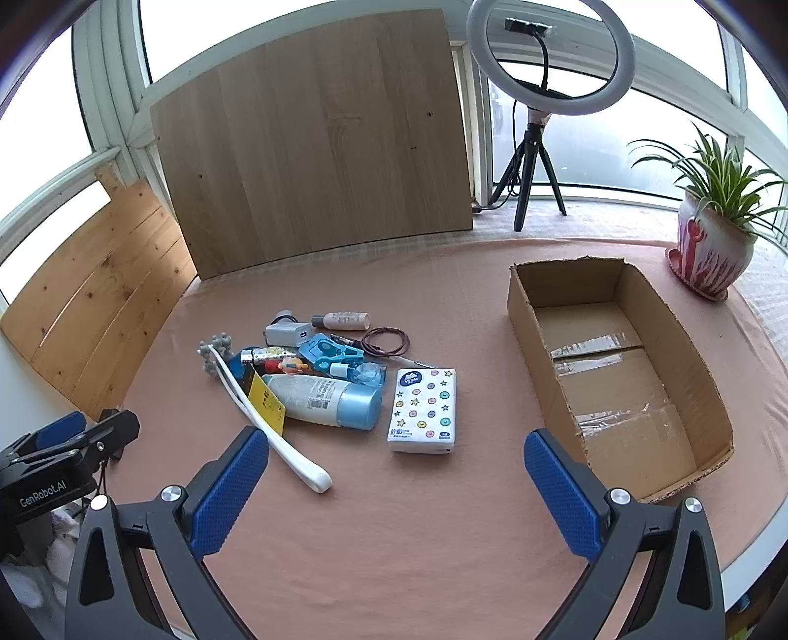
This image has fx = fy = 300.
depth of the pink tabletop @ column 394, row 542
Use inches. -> The pink tabletop @ column 394, row 542 sits about 7.9 in away.
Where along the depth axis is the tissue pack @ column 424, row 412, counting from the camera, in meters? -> Approximately 0.245 m.
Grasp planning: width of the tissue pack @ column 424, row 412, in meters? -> Roughly 0.052 m.
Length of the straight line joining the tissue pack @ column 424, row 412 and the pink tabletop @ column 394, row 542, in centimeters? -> My estimate is 11.1 cm.
